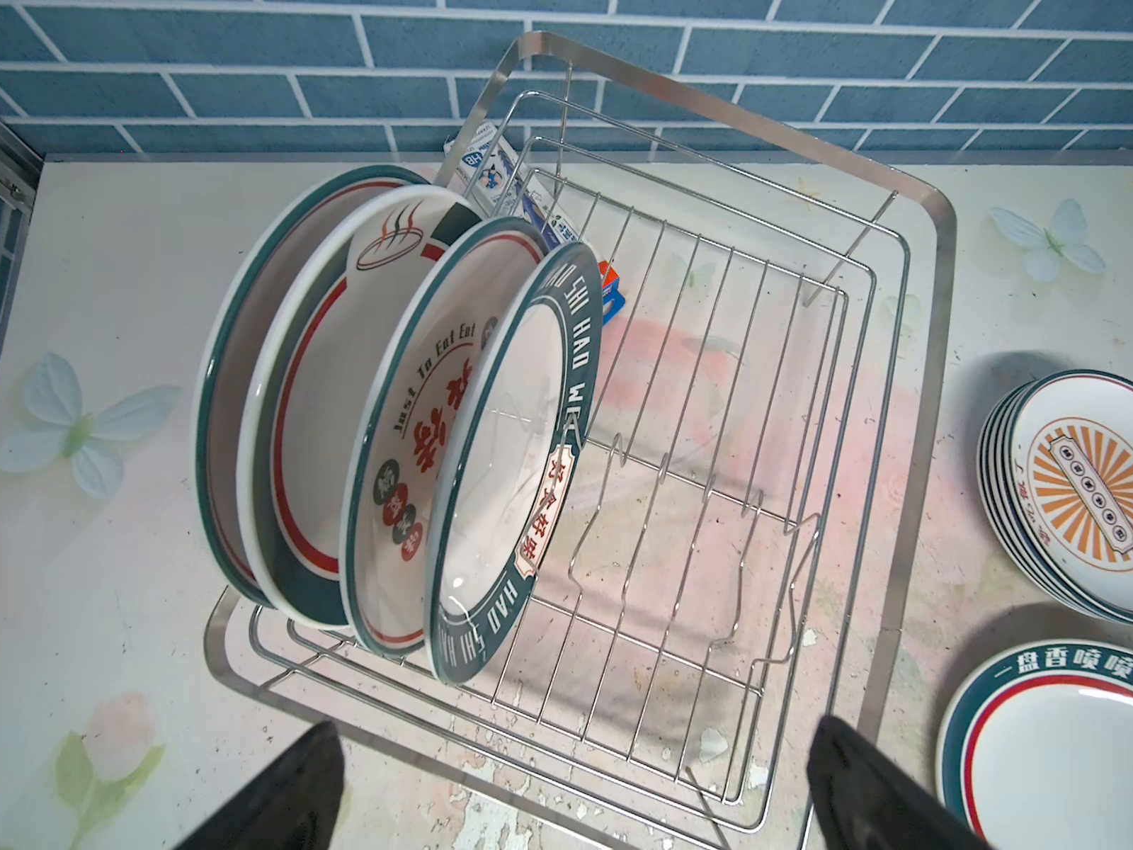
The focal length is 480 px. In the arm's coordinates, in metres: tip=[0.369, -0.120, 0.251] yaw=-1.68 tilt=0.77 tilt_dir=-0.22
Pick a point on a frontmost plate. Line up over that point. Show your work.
Frontmost plate: at (485, 547)
Spot straight below the gripper: (528, 657)
Offset right in the picture ~ -0.028 m
Offset up in the picture ~ 0.058 m
Picture right, in the arm's axes = (cos(yaw), sin(yaw)) = (cos(-1.68), sin(-1.68)) = (-0.109, -0.994)
Picture up, in the arm's axes = (-sin(yaw), cos(yaw)) = (0.994, -0.109)
Move = offset right * picture right + offset up * picture up = -0.028 * (-0.109, -0.994) + 0.058 * (0.994, -0.109) = (0.061, 0.022) m
New position = tip + move = (0.369, -0.120) + (0.061, 0.022) = (0.430, -0.098) m
Distance to move = sqrt(0.061**2 + 0.022**2) = 0.065 m
Lined up before moving (within 0.02 m)? 0.065 >= 0.02, so no
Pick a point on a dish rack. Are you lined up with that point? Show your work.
Dish rack: at (636, 712)
Spot straight below the gripper: (528, 657)
Offset right in the picture ~ 0.073 m
Offset up in the picture ~ -0.033 m
Picture right, in the arm's axes = (cos(yaw), sin(yaw)) = (cos(-1.68), sin(-1.68)) = (-0.109, -0.994)
Picture up, in the arm's axes = (-sin(yaw), cos(yaw)) = (0.994, -0.109)
Move = offset right * picture right + offset up * picture up = 0.073 * (-0.109, -0.994) + (-0.033) * (0.994, -0.109) = (-0.041, -0.069) m
New position = tip + move = (0.369, -0.120) + (-0.041, -0.069) = (0.328, -0.189) m
Distance to move = sqrt((-0.041)**2 + (-0.069)**2) = 0.080 m
Lined up (within 0.02 m)? 0.080 >= 0.02, so no
